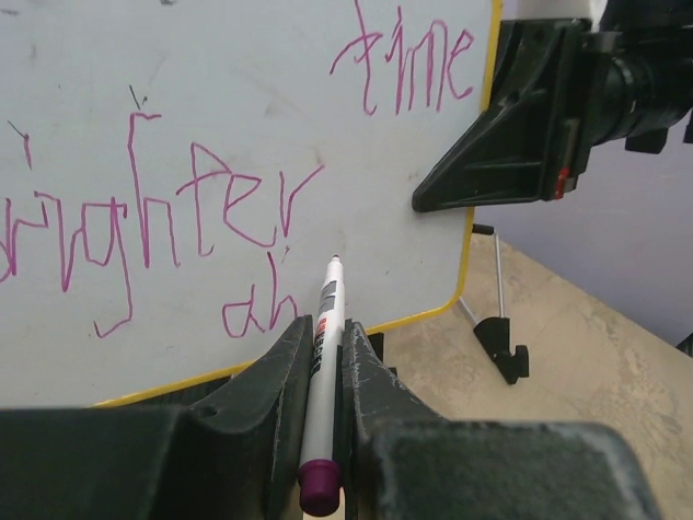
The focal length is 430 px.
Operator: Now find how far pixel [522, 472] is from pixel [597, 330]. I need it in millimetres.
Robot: It's about 584 millimetres.
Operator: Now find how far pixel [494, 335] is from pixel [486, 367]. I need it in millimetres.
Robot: It's about 33 millimetres.
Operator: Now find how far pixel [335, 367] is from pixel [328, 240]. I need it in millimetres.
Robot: It's about 129 millimetres.
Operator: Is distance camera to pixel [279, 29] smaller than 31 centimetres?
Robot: yes
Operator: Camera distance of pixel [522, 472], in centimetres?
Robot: Depth: 3.2 centimetres.
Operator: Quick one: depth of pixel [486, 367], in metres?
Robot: Maybe 0.426 metres.
